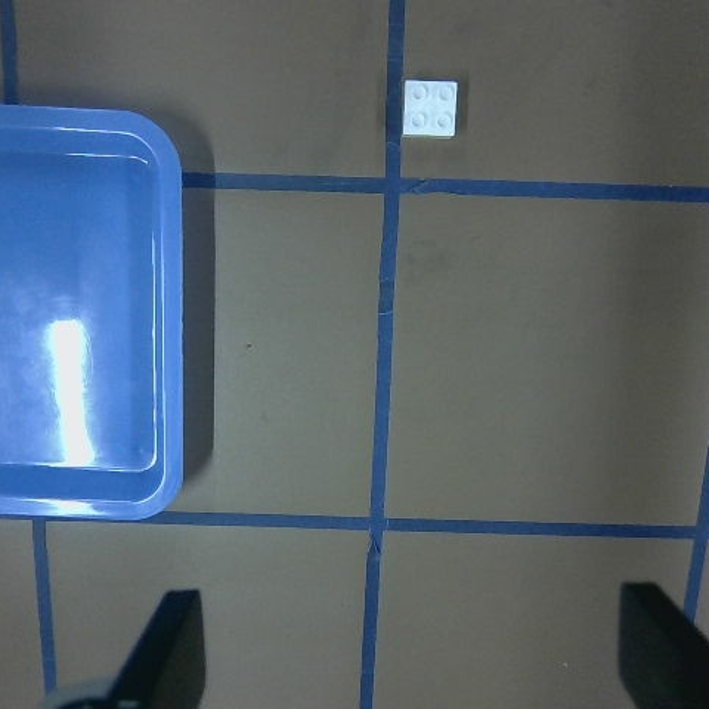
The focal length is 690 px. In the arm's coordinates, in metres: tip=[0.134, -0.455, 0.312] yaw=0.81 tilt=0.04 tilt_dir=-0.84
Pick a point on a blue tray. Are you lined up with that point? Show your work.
Blue tray: at (33, 229)
Where the gripper would land: (375, 370)
Offset right in the picture ≈ -0.225 m
Offset up in the picture ≈ 0.100 m
Picture right, in the arm's axes = (cos(yaw), sin(yaw)) = (cos(0.81), sin(0.81)) = (0.689, 0.724)
Picture up, in the arm's axes = (-sin(yaw), cos(yaw)) = (-0.724, 0.689)
Move = offset right × picture right + offset up × picture up = -0.225 × (0.689, 0.724) + 0.100 × (-0.724, 0.689) = (-0.227, -0.094) m
New position = tip + move = (0.134, -0.455) + (-0.227, -0.094) = (-0.093, -0.549) m
Length of the move = √((-0.227)² + (-0.094)²) = 0.246 m
Lined up (within 0.02 m)? 0.246 ≥ 0.02, so no
